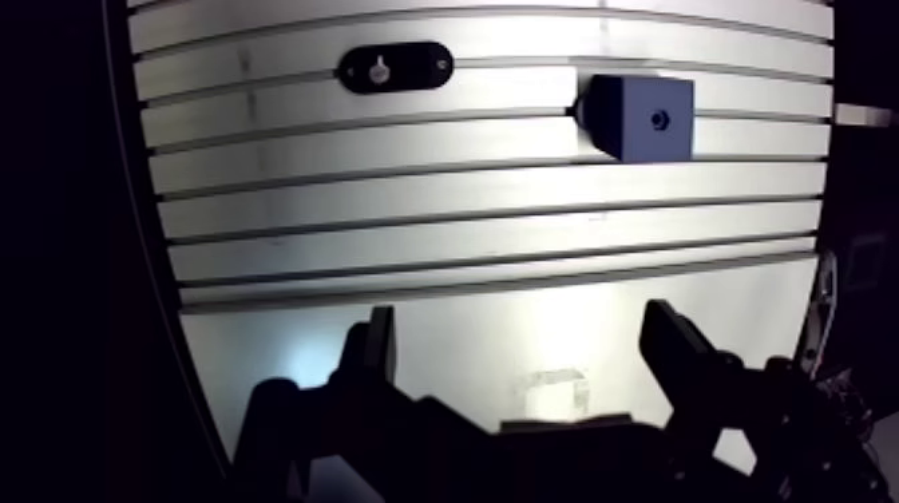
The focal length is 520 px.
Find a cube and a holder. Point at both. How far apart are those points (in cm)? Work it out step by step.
Cube: pixel (644, 118), depth ≈ 40.9 cm
Holder: pixel (393, 68), depth ≈ 44.0 cm
Offset in the image plane ≈ 22.4 cm
Depth offset = 44.0 − 40.9 = 3.1 cm
Total distance = √(offset in the image plane² + depth offset²) = √(22.4² + 3.1²) = 22.6 cm
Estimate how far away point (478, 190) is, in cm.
49.9
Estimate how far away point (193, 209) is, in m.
0.49
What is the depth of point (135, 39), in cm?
41.9
